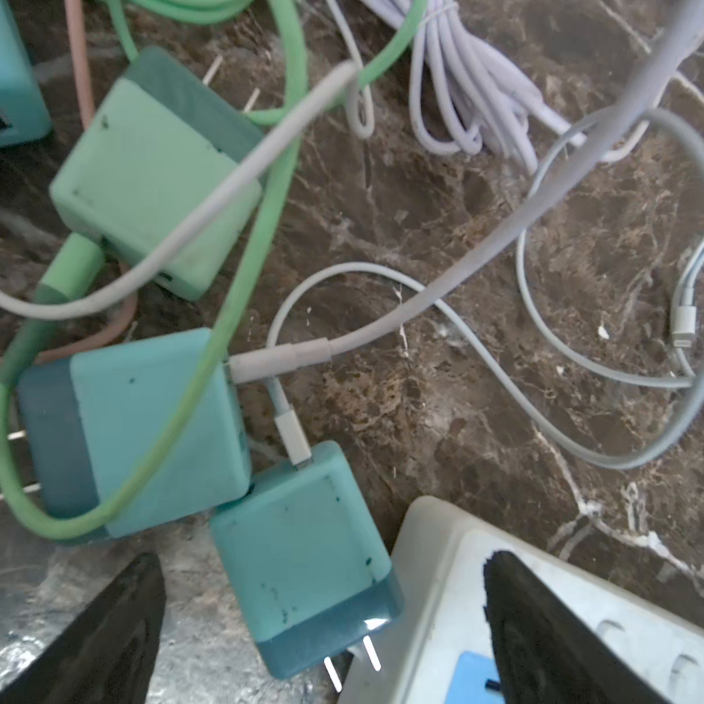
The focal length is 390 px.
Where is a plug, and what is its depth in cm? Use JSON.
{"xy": [300, 561], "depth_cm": 10.2}
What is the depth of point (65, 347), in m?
0.109
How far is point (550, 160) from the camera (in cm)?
16.7
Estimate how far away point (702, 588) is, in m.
0.193
